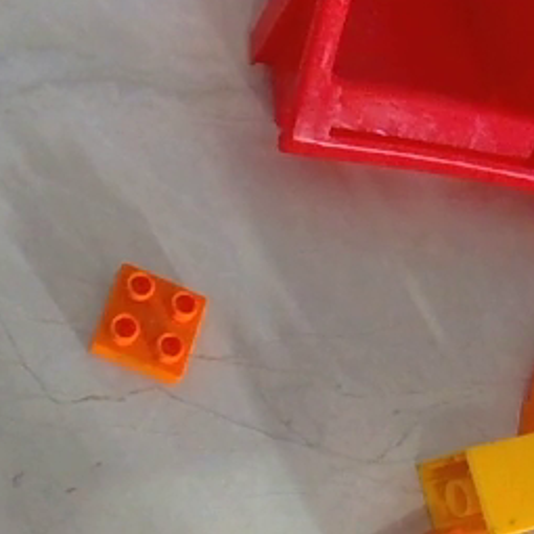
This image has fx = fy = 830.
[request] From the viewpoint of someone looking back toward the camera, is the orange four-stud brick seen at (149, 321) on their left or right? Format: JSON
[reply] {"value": "right"}
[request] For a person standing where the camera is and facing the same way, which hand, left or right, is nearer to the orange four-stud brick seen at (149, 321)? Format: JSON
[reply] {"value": "left"}
